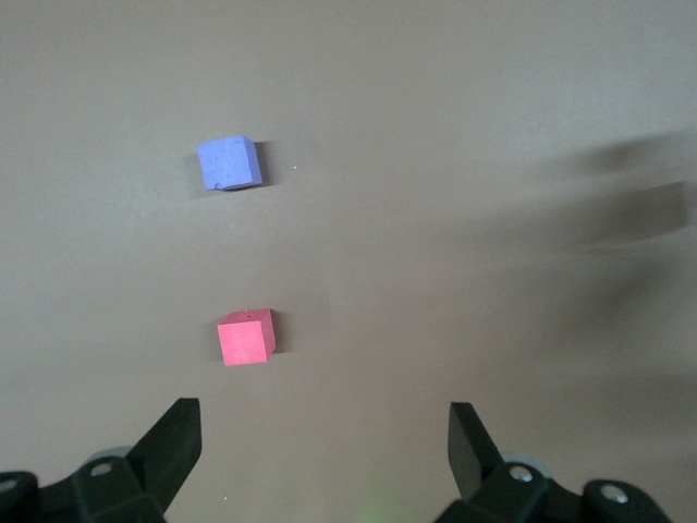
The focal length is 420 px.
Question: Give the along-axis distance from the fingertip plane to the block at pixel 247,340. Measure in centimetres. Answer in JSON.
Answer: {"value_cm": 40.0}

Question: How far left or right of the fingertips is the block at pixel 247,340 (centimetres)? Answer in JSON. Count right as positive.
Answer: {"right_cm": -13.1}

